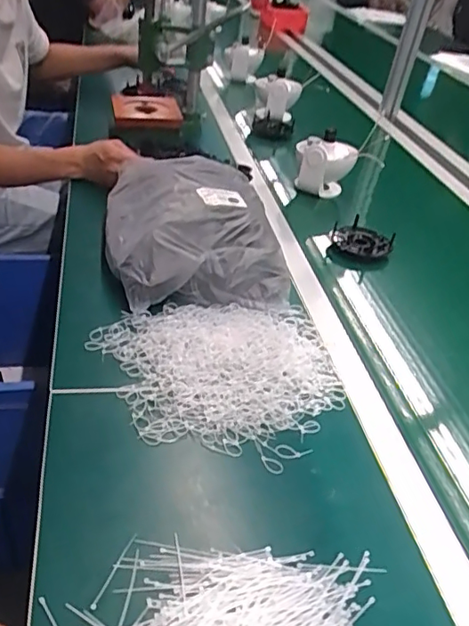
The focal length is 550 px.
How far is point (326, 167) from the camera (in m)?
1.04
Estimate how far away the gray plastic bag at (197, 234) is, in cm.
84.9
